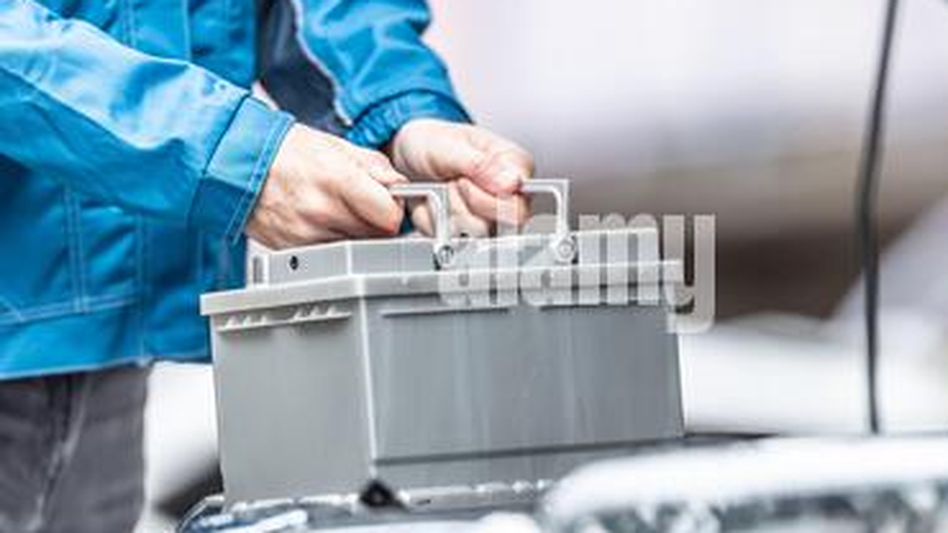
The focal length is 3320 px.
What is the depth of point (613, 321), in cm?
206.6
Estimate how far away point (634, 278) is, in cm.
207.7
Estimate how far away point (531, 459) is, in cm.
202.4
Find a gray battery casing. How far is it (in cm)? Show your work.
Location: (444, 362)
Endpoints: (219, 388), (675, 336)
Apparent span = √((675 − 219)² + (388 − 336)²) = 459 px
Physical span ≈ 28.0 cm
Depth = focal length × physical span ÷ apparent span = 3320 × 28.0 ÷ 459 = 202.5 cm
